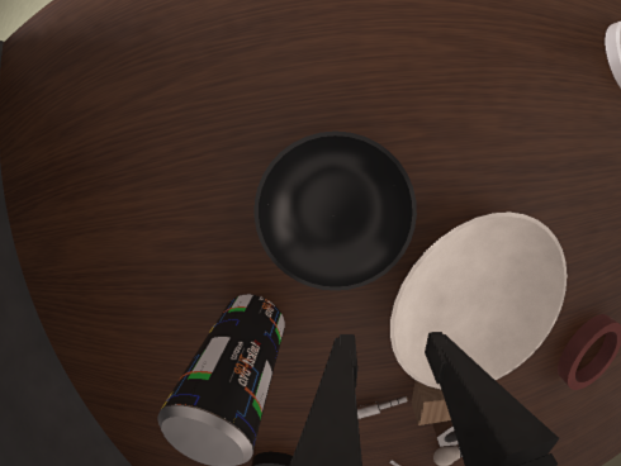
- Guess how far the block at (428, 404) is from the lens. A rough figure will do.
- 0.23 m
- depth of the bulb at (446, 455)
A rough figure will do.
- 0.27 m
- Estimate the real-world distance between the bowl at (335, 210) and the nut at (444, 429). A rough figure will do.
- 0.27 m
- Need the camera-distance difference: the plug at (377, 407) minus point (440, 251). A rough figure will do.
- 0.05 m
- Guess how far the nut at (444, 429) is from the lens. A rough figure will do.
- 0.26 m
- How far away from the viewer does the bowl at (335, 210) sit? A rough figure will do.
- 0.22 m
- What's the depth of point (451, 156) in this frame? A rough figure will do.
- 0.20 m
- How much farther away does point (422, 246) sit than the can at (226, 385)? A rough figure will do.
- 0.08 m
